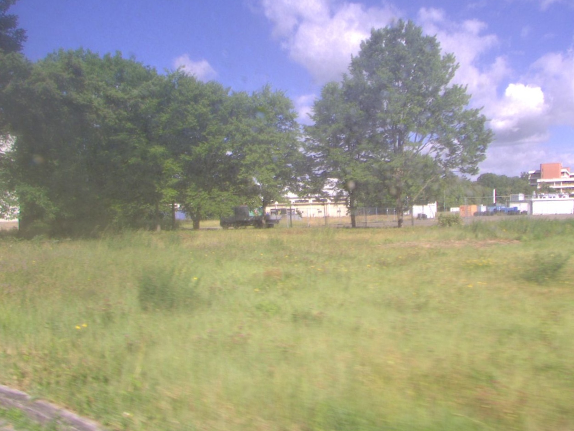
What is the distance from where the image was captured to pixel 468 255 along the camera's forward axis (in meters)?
11.9

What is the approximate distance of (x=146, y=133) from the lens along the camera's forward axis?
1255 inches

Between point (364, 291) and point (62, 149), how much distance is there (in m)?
20.1

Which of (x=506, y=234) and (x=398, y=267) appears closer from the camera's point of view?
(x=398, y=267)

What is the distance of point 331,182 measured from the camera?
31075 millimetres

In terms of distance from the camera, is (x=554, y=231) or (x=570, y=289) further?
(x=554, y=231)

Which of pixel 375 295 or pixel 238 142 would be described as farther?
pixel 238 142

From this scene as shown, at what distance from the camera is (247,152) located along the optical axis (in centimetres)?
2923

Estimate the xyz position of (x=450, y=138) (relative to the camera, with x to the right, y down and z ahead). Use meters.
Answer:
(8.95, -4.01, 24.20)

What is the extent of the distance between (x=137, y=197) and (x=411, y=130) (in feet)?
65.0

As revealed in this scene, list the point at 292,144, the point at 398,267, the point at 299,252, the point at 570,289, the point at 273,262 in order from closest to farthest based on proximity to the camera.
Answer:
1. the point at 570,289
2. the point at 398,267
3. the point at 273,262
4. the point at 299,252
5. the point at 292,144

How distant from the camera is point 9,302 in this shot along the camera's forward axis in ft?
21.7

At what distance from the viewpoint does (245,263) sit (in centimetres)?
1160

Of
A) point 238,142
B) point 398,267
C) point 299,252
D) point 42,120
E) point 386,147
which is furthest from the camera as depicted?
point 238,142

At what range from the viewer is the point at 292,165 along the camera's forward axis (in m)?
34.9

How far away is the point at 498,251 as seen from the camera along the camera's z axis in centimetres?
1313

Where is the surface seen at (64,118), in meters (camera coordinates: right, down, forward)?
(-8.20, -3.43, 17.22)

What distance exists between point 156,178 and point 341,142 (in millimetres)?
12558

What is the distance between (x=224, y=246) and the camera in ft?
50.4

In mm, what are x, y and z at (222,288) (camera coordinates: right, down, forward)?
(-1174, 1291, 8330)

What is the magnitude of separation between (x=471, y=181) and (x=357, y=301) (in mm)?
19007

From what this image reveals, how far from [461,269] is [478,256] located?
2.63m

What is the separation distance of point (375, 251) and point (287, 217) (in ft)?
101
